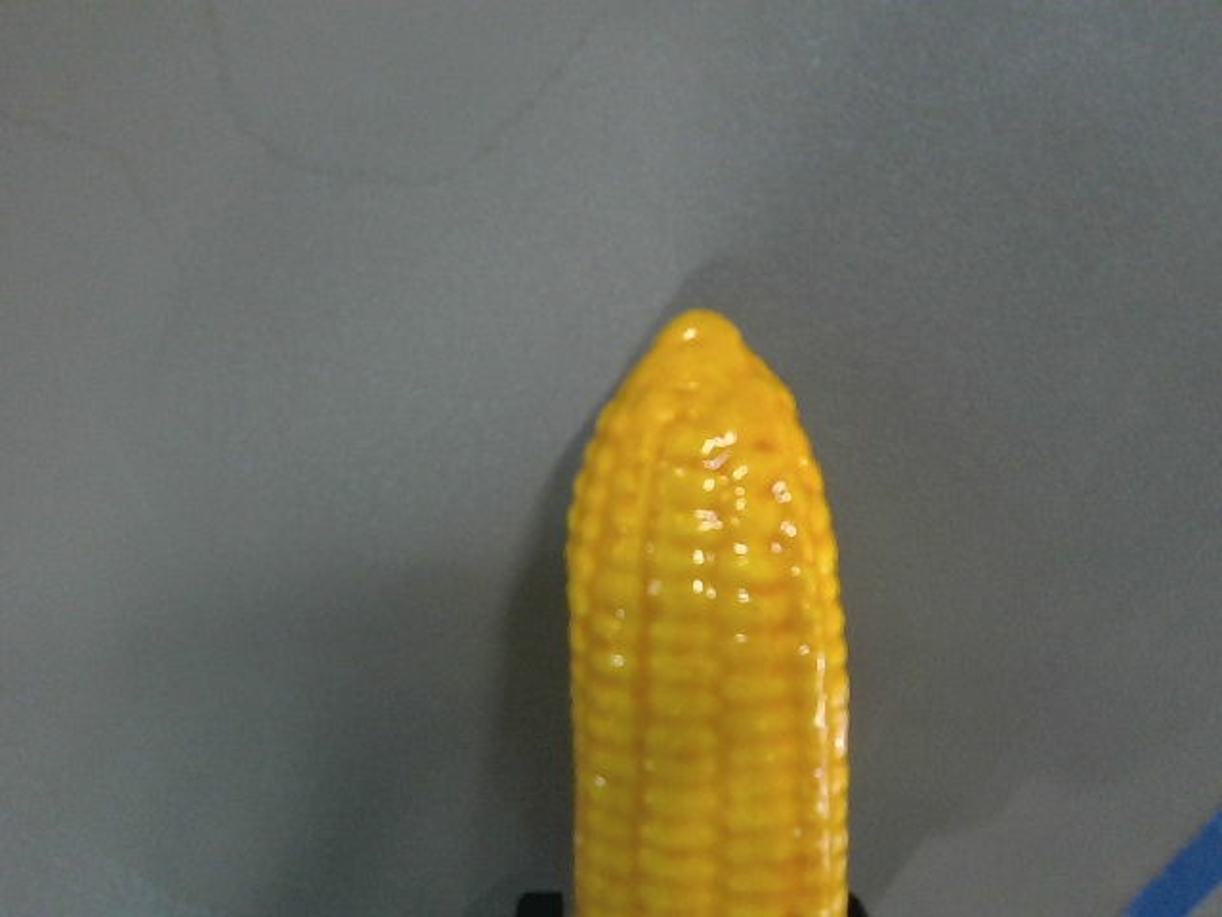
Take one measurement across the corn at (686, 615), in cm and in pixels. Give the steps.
Physical size ≈ 3.9 cm
Opposite edges: (569, 618), (842, 612)
Size in the image = √((842 − 569)² + (618 − 612)²) = 273 px
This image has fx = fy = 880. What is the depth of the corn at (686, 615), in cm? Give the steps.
Distance from the camera = focal length × physical size / size in the image = 880 × 3.9 / 273 = 12.6 cm
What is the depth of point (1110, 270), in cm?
13.8
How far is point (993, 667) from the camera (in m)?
0.152
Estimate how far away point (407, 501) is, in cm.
15.0
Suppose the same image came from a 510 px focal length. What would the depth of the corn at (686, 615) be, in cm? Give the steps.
Distance from the camera = focal length × physical size / size in the image = 510 × 3.9 / 273 = 7.3 cm
